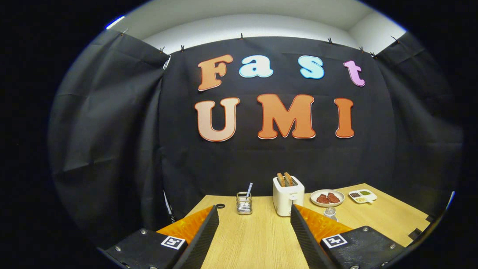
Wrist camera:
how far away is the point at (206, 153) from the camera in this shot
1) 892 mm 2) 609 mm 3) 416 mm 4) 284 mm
1)
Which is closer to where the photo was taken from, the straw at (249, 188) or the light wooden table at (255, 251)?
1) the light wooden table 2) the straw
1)
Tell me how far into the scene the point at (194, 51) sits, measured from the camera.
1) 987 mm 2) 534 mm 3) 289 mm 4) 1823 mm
1)
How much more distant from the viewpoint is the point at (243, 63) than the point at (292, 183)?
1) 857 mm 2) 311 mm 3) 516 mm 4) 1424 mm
2)
